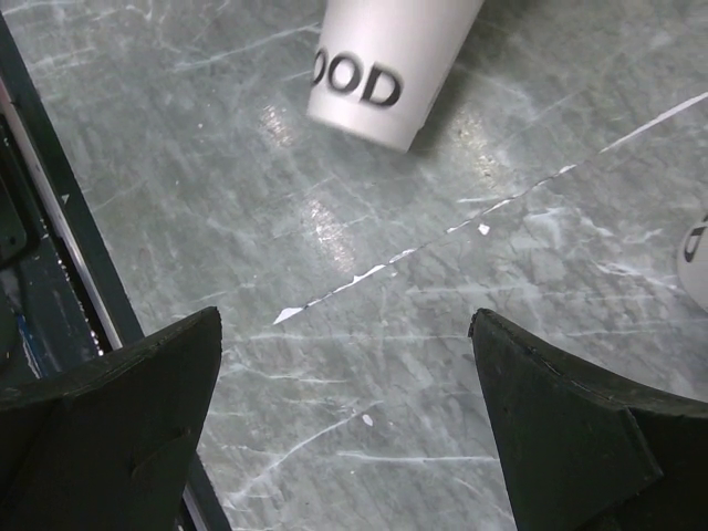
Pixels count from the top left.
How far away is the takeout coffee at pixel (387, 45) from the hand's fingertips?
(1) 0.252 meters (2) 0.068 meters (3) 0.035 meters (4) 0.131 meters
(4) 0.131 meters
